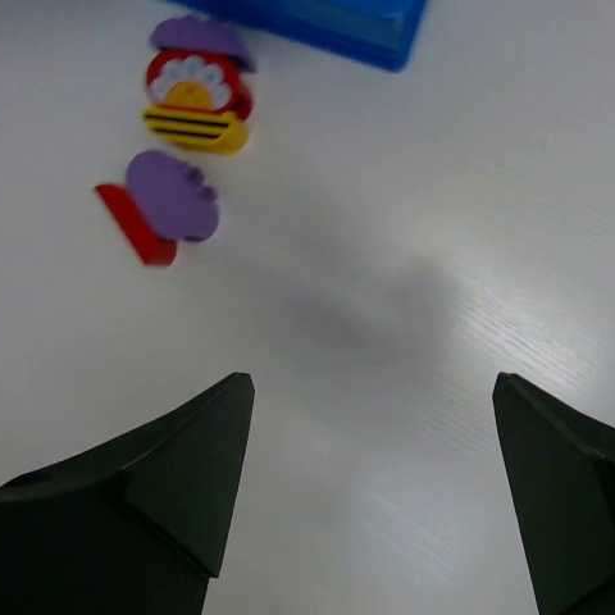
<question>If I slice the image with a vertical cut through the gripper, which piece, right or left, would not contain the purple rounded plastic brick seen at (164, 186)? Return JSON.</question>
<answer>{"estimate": "right"}</answer>
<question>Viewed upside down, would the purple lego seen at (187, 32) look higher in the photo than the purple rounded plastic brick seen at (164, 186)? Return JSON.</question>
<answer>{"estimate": "no"}</answer>
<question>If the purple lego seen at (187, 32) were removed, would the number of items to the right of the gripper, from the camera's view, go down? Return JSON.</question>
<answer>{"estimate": "no"}</answer>
